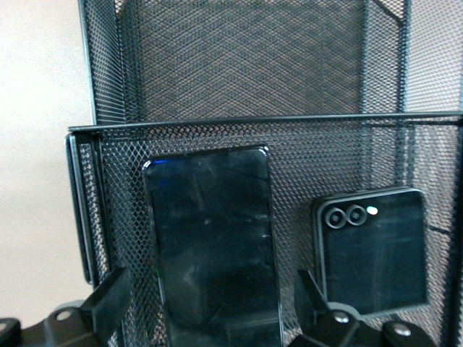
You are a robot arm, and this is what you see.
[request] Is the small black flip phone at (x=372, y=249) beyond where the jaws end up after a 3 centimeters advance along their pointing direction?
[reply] No.
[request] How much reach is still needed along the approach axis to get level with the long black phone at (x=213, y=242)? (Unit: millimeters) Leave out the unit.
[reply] 11
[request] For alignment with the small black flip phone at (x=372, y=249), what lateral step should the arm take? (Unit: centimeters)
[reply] right: 9.9
